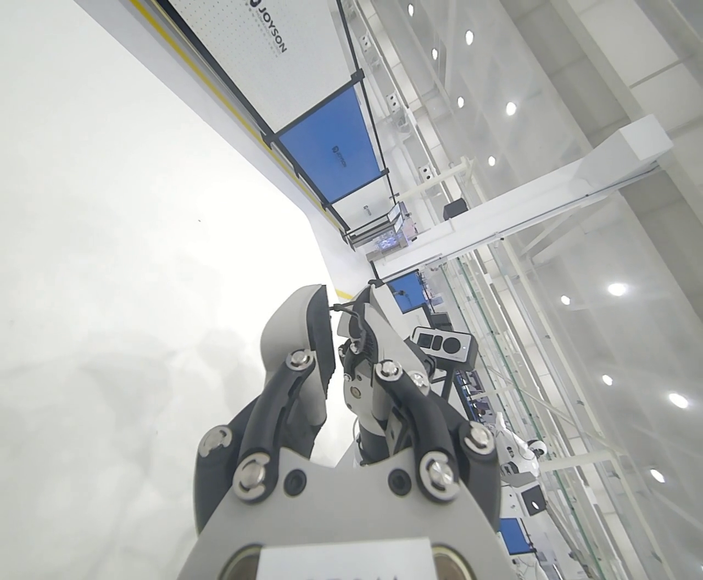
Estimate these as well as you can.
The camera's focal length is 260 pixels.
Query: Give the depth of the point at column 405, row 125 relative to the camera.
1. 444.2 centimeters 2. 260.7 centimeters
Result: 1. 444.2 centimeters
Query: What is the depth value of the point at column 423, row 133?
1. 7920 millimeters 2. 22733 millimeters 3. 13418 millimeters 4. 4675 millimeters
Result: 4. 4675 millimeters
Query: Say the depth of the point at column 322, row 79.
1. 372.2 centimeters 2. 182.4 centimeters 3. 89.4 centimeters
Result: 2. 182.4 centimeters
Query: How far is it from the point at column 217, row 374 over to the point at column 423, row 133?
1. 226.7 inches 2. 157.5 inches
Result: 1. 226.7 inches
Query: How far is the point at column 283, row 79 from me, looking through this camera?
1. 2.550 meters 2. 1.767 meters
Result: 2. 1.767 meters
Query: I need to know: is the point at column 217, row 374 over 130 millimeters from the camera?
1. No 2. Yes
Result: 2. Yes
